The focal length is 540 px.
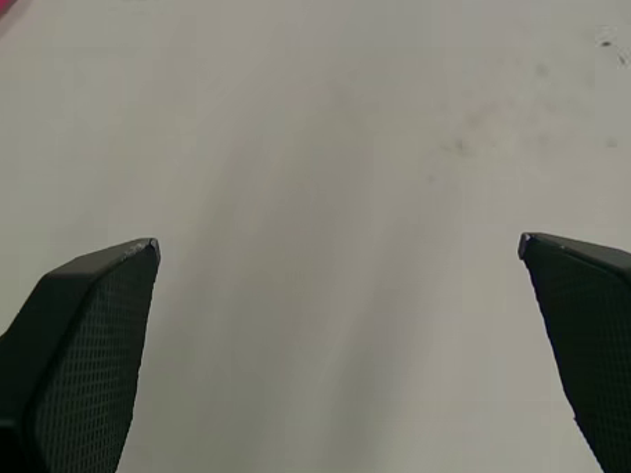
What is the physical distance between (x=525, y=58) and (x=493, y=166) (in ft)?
0.220

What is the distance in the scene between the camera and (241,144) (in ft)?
0.815

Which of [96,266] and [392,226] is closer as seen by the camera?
[96,266]

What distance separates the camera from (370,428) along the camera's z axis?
8.68 inches

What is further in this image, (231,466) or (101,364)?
(231,466)

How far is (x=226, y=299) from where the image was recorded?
8.98 inches

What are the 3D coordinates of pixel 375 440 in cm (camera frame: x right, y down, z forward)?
(2.3, 8.0, 21.9)

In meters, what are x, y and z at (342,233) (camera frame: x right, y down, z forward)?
(0.012, -0.002, 0.244)

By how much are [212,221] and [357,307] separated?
7.3 centimetres

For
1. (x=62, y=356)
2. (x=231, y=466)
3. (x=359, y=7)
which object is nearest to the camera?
(x=62, y=356)

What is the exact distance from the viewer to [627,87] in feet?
0.945

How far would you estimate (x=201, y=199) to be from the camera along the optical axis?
239 mm

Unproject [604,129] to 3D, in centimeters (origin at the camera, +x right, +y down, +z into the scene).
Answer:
(14.6, -5.4, 27.9)

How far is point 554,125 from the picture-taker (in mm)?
275

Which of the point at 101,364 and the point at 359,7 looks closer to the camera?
the point at 101,364

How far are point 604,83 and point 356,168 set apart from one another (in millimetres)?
145

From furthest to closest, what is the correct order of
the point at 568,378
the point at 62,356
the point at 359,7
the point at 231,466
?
the point at 359,7, the point at 231,466, the point at 568,378, the point at 62,356

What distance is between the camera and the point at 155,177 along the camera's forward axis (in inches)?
9.38

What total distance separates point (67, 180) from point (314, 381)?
13.7cm

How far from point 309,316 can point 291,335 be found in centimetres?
1.1

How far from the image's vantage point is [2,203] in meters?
0.226

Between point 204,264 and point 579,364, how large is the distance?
16.9 centimetres

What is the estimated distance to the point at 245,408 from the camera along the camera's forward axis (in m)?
0.216
